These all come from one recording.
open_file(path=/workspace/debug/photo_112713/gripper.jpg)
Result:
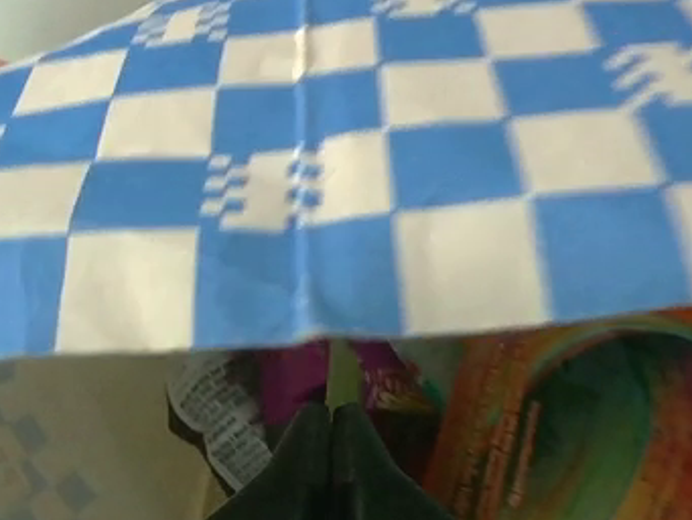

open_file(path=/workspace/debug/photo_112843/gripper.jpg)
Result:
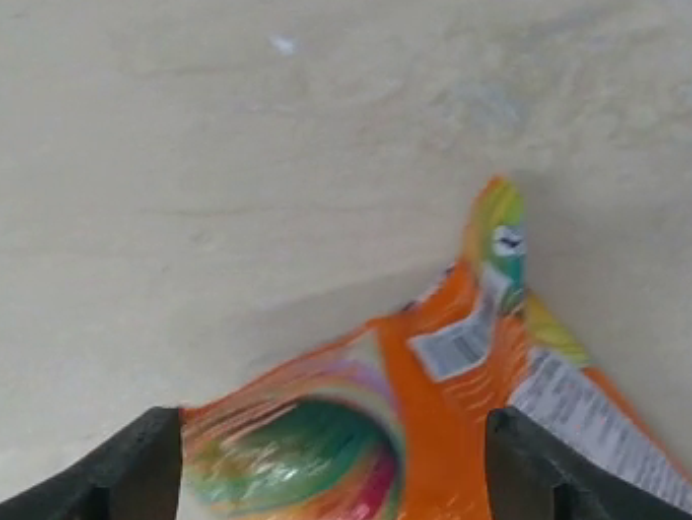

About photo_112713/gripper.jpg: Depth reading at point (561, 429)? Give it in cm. 19.2 centimeters
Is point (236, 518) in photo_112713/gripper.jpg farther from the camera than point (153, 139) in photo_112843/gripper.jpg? no
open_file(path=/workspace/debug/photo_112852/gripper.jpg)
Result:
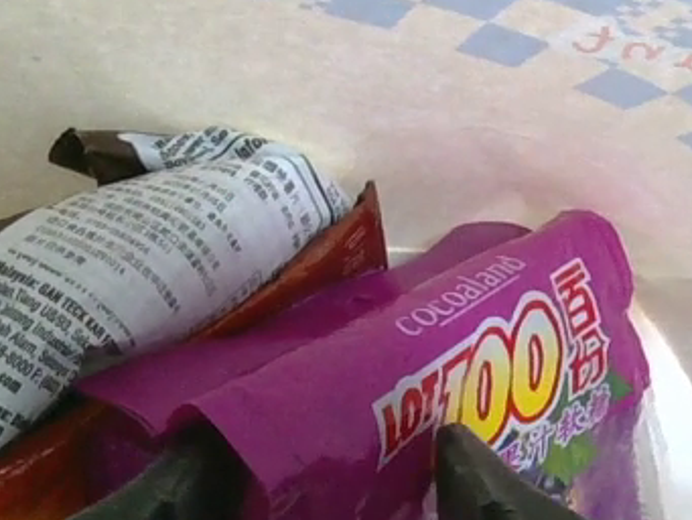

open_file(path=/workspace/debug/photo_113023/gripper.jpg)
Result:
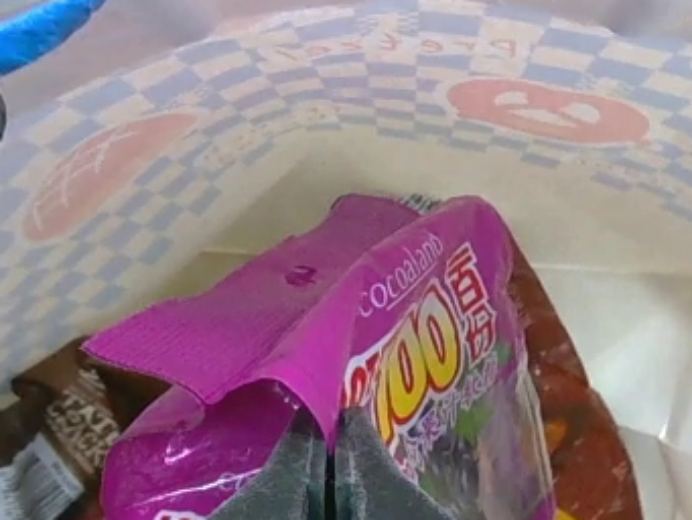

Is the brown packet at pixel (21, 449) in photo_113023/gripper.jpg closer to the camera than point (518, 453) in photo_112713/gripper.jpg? no
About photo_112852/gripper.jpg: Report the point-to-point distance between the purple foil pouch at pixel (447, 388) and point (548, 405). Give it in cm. 3.3 centimeters
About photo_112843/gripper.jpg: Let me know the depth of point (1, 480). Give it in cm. 26.2 centimeters
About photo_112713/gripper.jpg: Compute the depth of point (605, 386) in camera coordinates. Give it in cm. 19.5 centimeters
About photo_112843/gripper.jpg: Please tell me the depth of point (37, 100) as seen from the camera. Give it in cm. 26.1 centimeters
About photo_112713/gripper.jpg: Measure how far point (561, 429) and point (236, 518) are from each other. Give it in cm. 12.2 centimeters
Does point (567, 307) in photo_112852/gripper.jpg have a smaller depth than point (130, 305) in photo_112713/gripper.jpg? no
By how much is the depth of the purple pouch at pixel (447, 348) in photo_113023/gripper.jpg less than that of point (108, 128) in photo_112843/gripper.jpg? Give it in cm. 7.2 centimeters
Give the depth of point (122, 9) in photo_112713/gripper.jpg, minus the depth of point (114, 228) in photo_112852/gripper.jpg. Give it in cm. 26.0 centimeters
